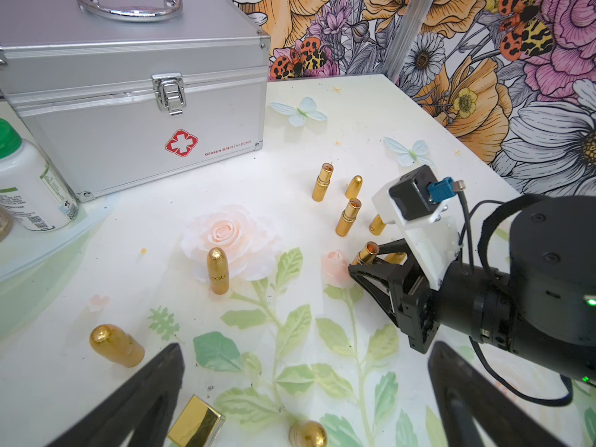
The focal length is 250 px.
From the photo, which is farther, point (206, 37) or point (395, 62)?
point (395, 62)

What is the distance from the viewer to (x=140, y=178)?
0.339m

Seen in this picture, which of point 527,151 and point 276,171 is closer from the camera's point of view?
point 276,171

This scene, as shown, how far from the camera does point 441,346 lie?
0.298 feet

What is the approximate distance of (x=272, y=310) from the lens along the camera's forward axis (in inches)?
11.26

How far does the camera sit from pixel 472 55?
21.93 inches

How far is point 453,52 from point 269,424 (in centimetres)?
78.6

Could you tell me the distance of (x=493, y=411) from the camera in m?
0.066

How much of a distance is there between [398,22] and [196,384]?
854 millimetres

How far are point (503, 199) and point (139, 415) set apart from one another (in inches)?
24.13

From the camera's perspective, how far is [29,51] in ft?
0.666

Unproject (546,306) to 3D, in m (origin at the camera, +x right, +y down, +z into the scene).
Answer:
(0.134, 0.042, 0.130)

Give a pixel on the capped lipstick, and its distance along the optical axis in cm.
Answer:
(217, 271), 24.3 cm

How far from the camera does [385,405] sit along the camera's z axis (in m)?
0.252

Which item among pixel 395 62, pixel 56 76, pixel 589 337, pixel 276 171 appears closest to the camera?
pixel 589 337

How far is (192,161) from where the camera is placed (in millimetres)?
366

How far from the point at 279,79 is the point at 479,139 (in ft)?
1.710

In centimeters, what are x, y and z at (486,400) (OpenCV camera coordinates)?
(5.3, 4.6, 6.9)
